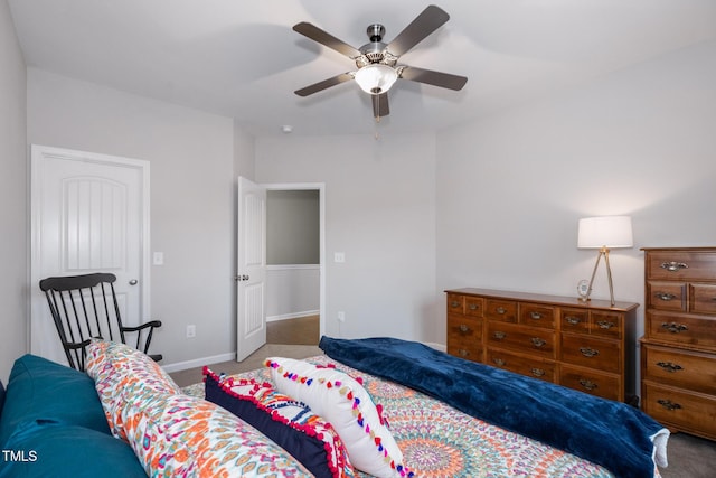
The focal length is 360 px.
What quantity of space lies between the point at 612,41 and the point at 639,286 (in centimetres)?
176

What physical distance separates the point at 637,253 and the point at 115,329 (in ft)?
14.2

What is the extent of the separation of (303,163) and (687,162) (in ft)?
11.7

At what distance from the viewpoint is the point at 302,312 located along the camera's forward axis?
6504 millimetres

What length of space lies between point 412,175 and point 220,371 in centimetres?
297

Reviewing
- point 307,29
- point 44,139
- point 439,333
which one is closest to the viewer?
point 307,29

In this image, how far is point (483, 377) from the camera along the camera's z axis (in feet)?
4.65

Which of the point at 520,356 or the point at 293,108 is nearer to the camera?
the point at 520,356

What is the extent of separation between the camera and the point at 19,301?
254 cm

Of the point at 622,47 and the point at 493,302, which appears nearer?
the point at 622,47

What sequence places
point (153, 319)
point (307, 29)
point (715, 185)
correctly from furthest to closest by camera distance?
point (153, 319)
point (715, 185)
point (307, 29)

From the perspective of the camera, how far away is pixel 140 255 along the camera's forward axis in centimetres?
333

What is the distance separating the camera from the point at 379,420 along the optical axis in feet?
3.15

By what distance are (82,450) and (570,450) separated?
1248 millimetres

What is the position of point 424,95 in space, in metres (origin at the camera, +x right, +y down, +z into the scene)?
(0.61, -1.31, 3.31)

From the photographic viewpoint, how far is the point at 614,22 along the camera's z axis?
2.24m

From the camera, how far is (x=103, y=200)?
10.3 ft

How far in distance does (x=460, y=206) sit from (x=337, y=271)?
1636mm

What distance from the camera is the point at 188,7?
2.09 m

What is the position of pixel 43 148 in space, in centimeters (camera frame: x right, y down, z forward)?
(-247, -71, 283)

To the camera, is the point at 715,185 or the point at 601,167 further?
the point at 601,167

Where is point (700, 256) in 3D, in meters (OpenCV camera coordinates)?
(2.05, 0.11, 2.16)

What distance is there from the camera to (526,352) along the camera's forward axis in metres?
2.92
